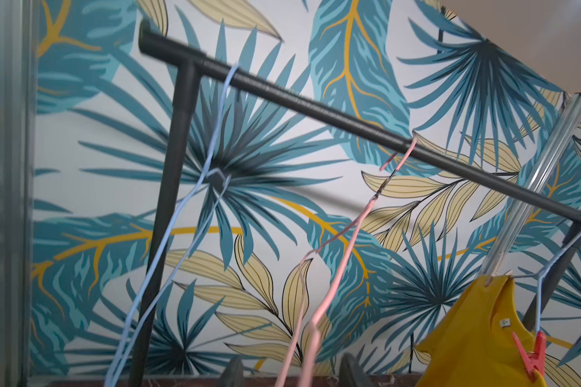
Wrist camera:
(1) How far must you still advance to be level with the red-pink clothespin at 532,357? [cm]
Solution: 14.4
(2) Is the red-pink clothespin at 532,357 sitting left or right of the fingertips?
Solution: right
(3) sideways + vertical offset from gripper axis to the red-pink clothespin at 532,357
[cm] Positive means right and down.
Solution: 30.2, 19.4
